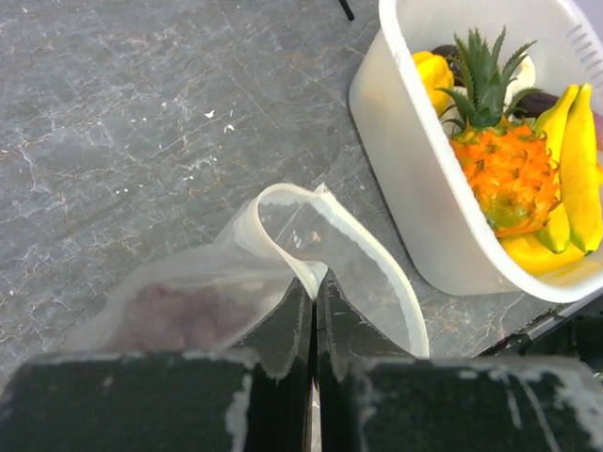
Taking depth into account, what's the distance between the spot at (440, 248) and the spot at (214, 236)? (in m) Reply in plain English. Looks like 0.217 m.
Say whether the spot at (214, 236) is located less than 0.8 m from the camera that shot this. yes
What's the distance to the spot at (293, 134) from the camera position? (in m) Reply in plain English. Somewhere near 0.456 m.
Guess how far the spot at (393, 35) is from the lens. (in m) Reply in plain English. 0.340 m or so.
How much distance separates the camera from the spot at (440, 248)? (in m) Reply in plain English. Approximately 0.385 m.
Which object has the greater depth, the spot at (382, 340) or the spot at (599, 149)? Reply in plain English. Looks like the spot at (599, 149).
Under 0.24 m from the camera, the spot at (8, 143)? no
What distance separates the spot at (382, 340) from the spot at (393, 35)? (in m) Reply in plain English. Around 0.322 m.
